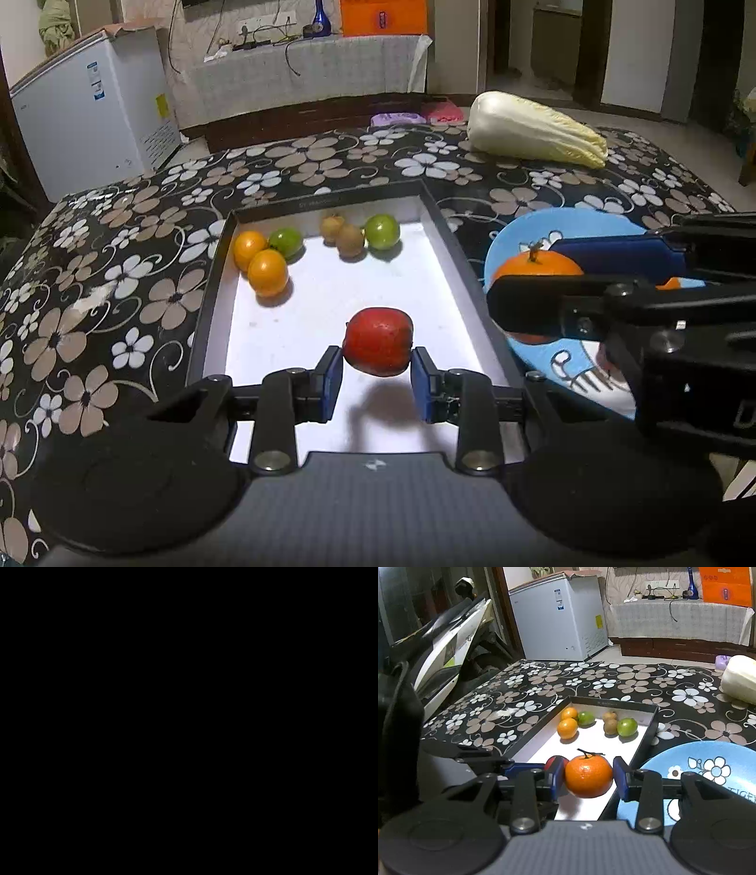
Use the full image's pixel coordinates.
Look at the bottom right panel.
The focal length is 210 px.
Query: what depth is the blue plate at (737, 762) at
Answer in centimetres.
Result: 20.6
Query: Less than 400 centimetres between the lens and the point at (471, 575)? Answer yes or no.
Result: yes
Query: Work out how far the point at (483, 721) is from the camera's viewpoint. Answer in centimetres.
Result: 50.9
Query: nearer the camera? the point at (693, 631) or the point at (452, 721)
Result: point at (452, 721)
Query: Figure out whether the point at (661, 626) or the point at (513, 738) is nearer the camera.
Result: point at (513, 738)
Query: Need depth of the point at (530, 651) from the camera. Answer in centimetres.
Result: 232.9
